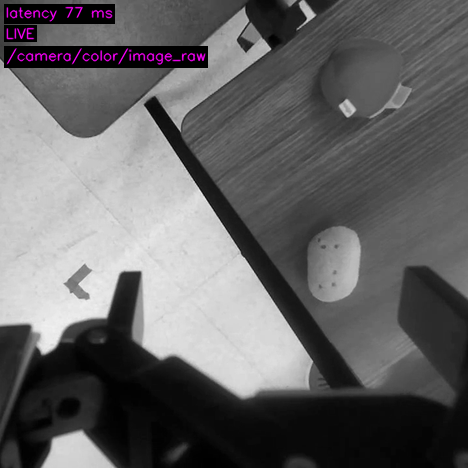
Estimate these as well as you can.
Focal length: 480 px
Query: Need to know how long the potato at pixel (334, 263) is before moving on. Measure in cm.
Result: 5.9
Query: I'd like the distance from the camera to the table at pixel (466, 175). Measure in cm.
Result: 37.3
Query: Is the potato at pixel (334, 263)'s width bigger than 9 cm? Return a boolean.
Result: False
